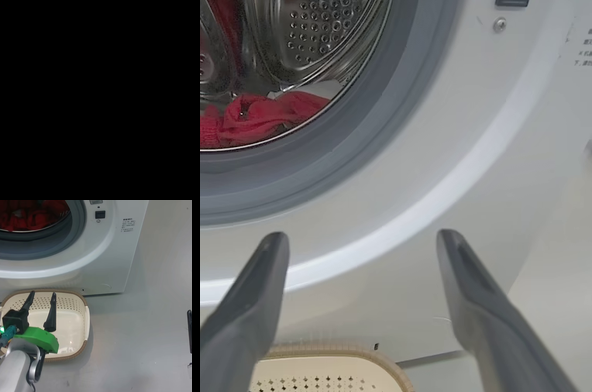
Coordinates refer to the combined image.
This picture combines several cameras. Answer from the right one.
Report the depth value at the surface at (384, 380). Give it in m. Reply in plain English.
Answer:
Looking through the camera, the surface at (384, 380) is about 0.338 metres away.
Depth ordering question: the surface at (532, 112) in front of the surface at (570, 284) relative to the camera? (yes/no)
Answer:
Yes.
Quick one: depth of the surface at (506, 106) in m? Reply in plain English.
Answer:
The estimated depth of the surface at (506, 106) from the camera is 0.263 metres.
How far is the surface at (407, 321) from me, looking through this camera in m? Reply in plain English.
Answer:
From where the picture was taken, the surface at (407, 321) is about 0.394 metres away.
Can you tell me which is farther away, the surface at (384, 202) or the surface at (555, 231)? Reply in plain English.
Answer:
In terms of distance to the camera, between the surface at (384, 202) and the surface at (555, 231) the larger belongs to the surface at (555, 231).
